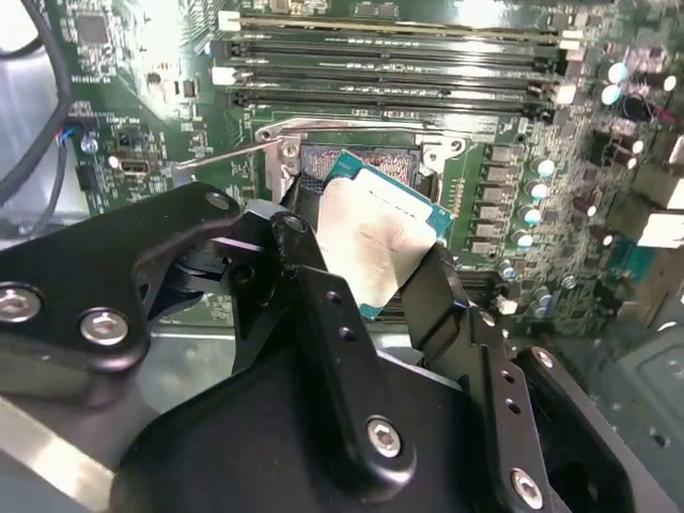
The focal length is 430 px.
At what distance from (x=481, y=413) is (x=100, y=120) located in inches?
8.31

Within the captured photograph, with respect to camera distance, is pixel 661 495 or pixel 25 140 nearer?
pixel 661 495

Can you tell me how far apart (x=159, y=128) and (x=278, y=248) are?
141 millimetres

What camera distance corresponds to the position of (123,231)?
8.2cm

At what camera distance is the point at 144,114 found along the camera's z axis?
0.203 metres

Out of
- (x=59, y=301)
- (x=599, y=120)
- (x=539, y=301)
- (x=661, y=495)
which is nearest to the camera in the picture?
(x=59, y=301)

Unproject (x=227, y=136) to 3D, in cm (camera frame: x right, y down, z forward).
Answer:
(-5.6, -5.8, 20.8)

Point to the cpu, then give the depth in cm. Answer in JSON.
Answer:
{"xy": [375, 245], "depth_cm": 14.7}

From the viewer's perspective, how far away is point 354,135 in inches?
8.13

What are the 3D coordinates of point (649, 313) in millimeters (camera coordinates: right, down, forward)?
(169, 33, 228)

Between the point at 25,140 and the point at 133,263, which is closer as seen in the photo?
the point at 133,263

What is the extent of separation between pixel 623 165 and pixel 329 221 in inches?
6.32

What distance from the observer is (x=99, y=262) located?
7.3 cm

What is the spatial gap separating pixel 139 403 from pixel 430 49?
184mm

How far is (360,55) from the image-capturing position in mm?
189

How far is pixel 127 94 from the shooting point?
0.198 metres

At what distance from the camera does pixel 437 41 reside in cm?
18.7

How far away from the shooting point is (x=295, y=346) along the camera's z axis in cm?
8.2
